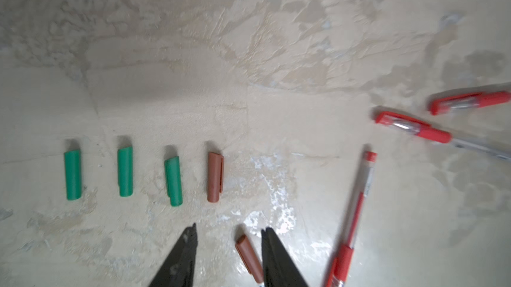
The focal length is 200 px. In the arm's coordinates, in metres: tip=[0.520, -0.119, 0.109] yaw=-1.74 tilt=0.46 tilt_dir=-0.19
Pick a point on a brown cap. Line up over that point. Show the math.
Brown cap: at (215, 158)
Spot straight below the gripper: (229, 184)
Error right in the picture ≈ -0.013 m
Error up in the picture ≈ 0.023 m
Picture right, in the arm's axes = (cos(yaw), sin(yaw)) = (cos(-1.74), sin(-1.74)) = (-0.168, -0.986)
Picture up, in the arm's axes = (-sin(yaw), cos(yaw)) = (0.986, -0.168)
Move = error right · picture right + error up · picture up = -0.013 · (-0.168, -0.986) + 0.023 · (0.986, -0.168) = (0.025, 0.009) m
New position = tip + move = (0.520, -0.119) + (0.025, 0.009) = (0.545, -0.110) m
Length of the move = √(0.025² + 0.009²) = 0.027 m
Lined up to begin with (within 0.02 m)? 0.027 ≥ 0.02, so no
